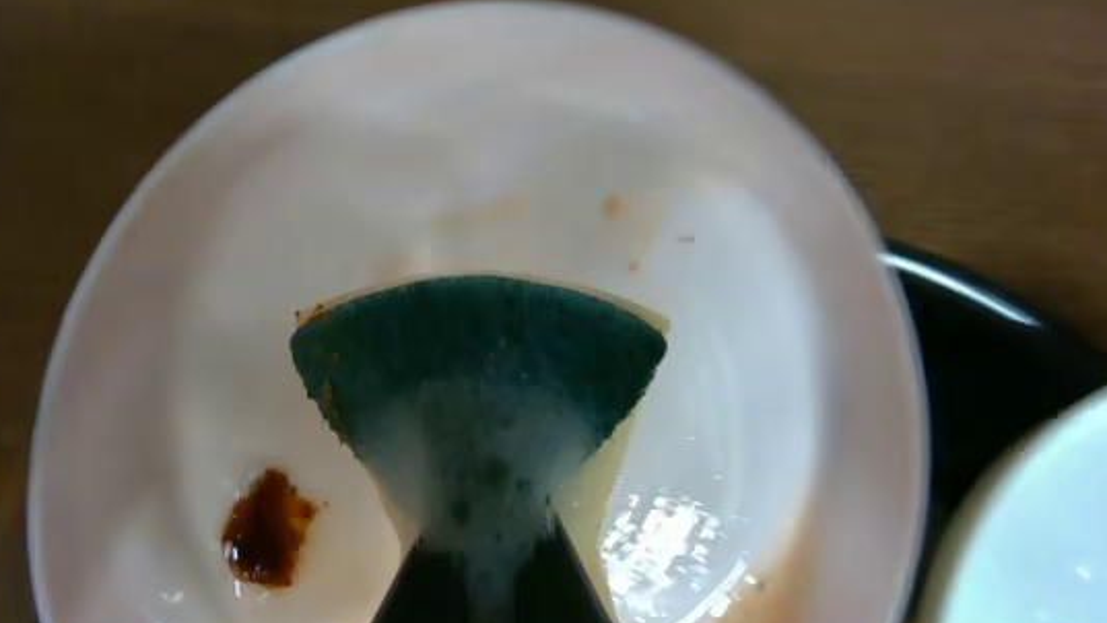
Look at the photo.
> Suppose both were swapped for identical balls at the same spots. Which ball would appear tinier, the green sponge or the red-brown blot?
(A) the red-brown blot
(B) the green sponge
A
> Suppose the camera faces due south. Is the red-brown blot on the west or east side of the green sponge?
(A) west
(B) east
B
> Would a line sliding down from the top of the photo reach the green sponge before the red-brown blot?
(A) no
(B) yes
B
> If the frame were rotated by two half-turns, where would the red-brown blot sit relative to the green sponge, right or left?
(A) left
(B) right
A
